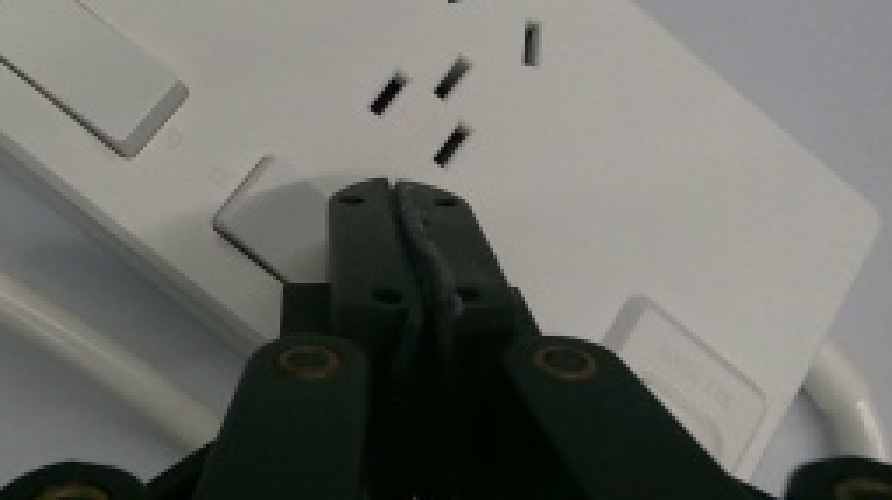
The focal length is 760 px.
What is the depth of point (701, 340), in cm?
12.0
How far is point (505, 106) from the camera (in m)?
0.121
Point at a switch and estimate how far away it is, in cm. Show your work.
Pixel: (43, 33)
Edge pixels: (51, 95), (105, 27)
Apparent size = sqrt((105 - 51)^2 + (95 - 27)^2) = 87 px
Physical size: about 1.3 cm
Distance = focal length * physical size / apparent size = 760 * 1.3 / 87 = 11.4 cm
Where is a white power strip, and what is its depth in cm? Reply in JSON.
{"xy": [239, 15], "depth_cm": 11.6}
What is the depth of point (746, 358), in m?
0.122
